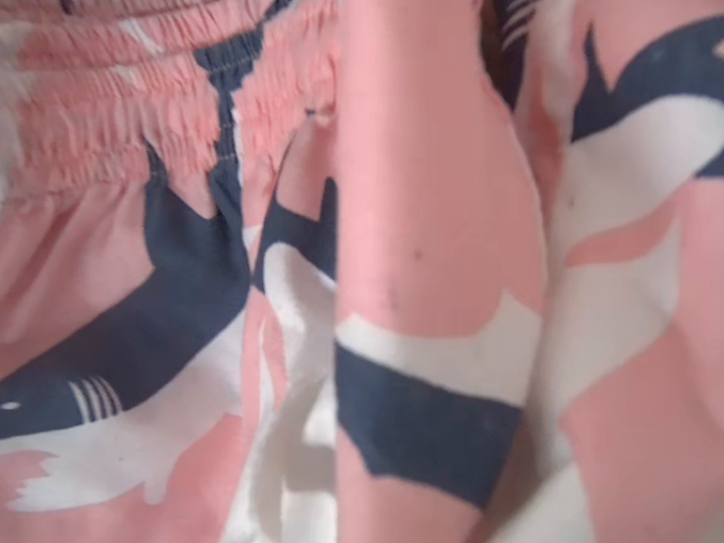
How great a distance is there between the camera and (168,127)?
0.173m

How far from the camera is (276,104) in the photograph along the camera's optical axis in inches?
6.41

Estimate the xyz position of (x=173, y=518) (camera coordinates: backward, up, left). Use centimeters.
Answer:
(-18.4, -6.8, 5.5)

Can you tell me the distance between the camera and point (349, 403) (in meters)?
0.080

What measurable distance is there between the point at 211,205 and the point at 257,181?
0.056ft

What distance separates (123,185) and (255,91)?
44 millimetres

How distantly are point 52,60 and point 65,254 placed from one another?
47 millimetres

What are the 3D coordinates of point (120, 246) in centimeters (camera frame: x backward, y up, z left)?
(-17.2, 0.6, 6.6)

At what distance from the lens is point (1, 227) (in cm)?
15.9

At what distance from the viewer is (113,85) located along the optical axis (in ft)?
0.556

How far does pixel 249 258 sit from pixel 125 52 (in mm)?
62

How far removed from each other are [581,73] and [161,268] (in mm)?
120

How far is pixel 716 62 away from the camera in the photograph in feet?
0.274

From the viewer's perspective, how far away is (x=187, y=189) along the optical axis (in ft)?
0.570

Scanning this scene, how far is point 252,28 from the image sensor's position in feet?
0.553

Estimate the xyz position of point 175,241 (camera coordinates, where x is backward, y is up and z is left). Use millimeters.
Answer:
(-174, 7, 52)

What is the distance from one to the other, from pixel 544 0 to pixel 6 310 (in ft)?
0.468

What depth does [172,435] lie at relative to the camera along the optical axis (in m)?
0.178
